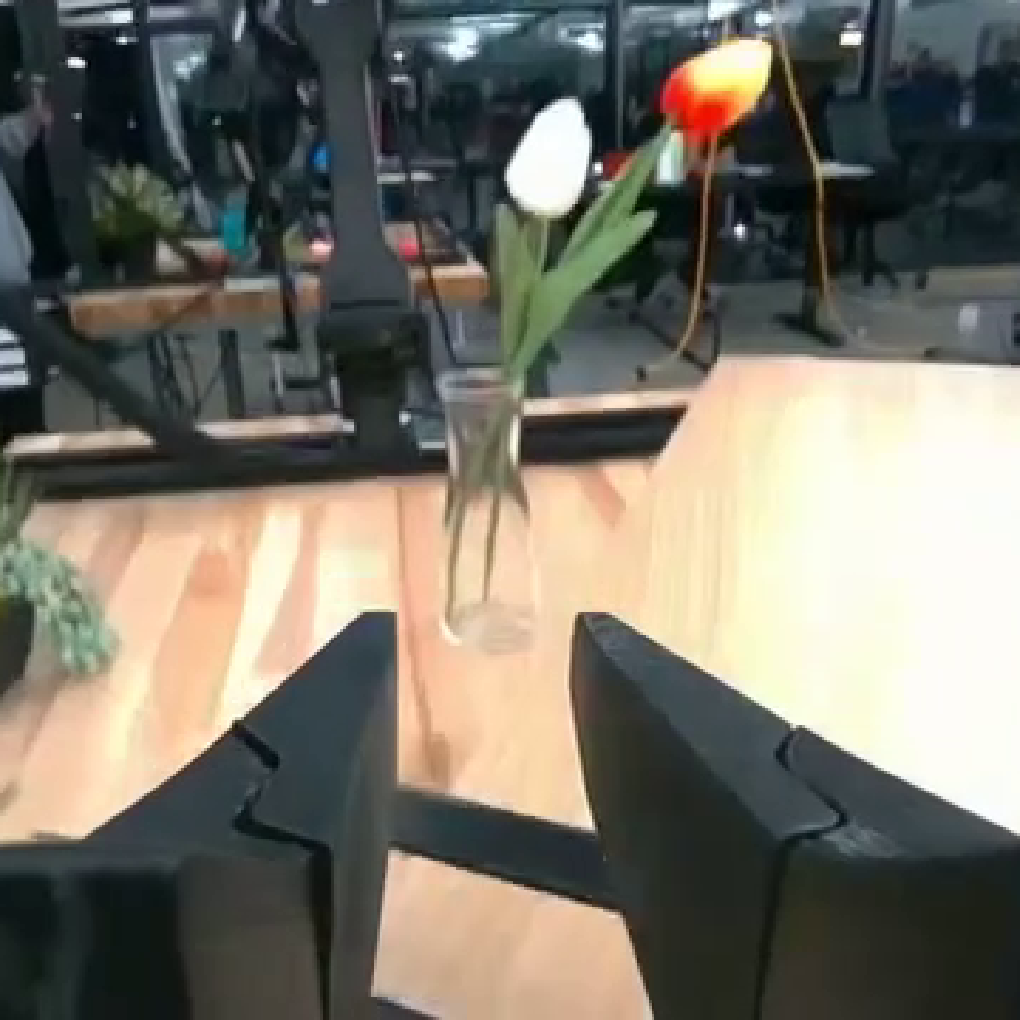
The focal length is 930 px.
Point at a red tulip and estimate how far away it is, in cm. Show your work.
Pixel: (715, 86)
Edges: (691, 57), (746, 111)
Size in pixels = √((746 - 691)² + (111 - 57)²) = 77 px
Real size ≈ 3.2 cm
Distance = focal length × real size / size in pixels = 930 × 3.2 / 77 = 38.6 cm
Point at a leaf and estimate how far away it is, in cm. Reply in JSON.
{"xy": [576, 273], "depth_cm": 41.4}
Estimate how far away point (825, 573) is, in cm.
25.0
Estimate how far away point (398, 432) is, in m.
0.749
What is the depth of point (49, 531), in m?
0.683
